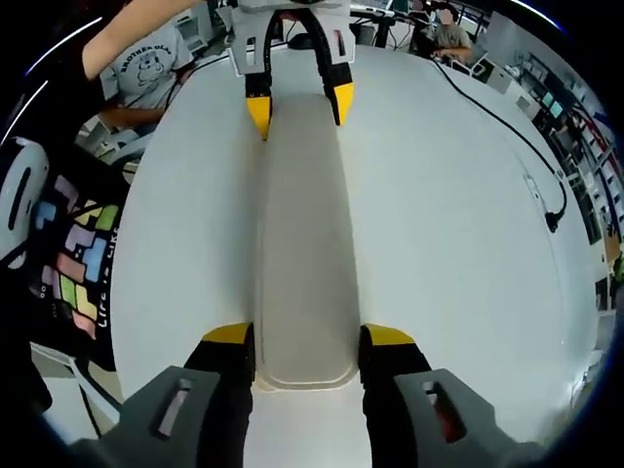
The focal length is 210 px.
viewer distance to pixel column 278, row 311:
97 mm.
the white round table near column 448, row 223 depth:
151 mm.
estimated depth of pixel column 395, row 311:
125 mm.
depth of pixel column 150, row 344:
107 mm.
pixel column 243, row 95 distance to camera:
222 mm.
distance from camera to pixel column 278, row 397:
101 mm.
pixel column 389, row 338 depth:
83 mm.
